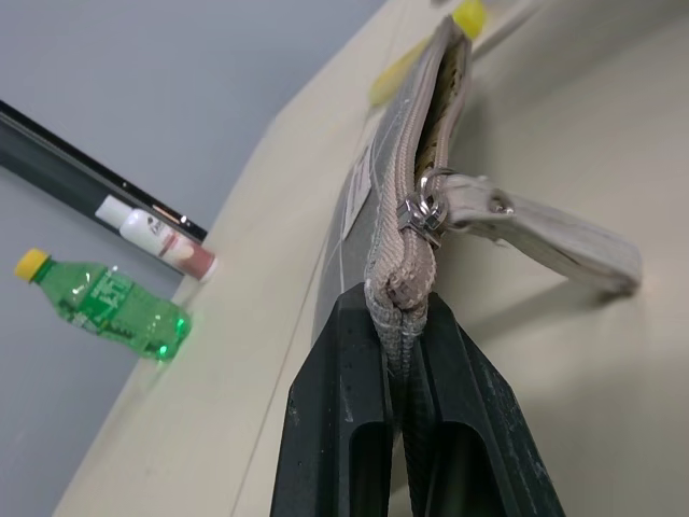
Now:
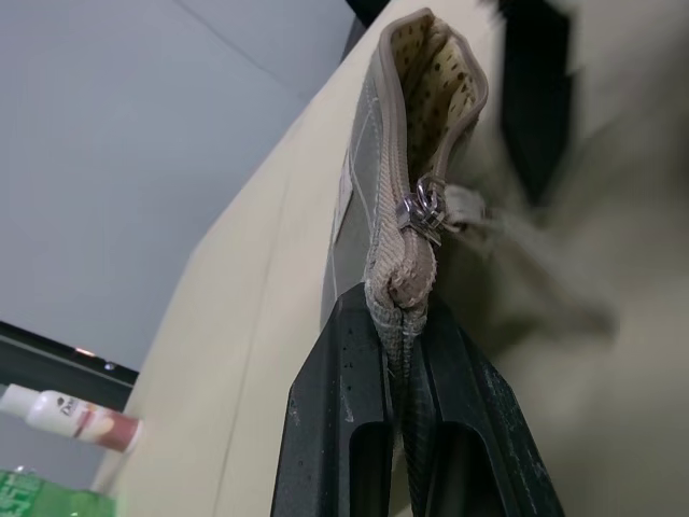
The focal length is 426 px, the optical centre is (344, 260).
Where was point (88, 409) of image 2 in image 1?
[173, 234]
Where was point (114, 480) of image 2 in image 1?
[191, 301]
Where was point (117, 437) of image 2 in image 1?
[196, 266]
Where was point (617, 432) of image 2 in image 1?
out of view
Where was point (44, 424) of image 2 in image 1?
[135, 239]
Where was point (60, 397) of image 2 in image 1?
[150, 217]
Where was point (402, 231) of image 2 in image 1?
moved
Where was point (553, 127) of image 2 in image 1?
out of view
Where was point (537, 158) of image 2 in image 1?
out of view
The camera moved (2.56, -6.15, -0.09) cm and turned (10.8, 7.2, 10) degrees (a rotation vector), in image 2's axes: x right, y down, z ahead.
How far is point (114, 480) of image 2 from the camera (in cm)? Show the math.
Match in image 1: (191, 301)
Lens distortion: small
Without the rotation = (191, 301) rotated by (-10.8, -7.2, -10) degrees = (137, 423)
Shift in y = 423 − 480 = -57 px
Pixels from centre = 423 − 260 = 163 px
Depth = (focal length × move down − pixels from centre × move ahead) / shift = (426 × (-6.15) − 163 × (-0.09)) / (-57) = (-2619.9 − (-14.67)) / (-57) = -2605.23 / (-57) = 45.7 cm
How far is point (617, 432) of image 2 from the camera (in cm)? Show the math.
Match in image 1: out of view, so can't triangulate
Depth by eye ≈ 9.5 cm
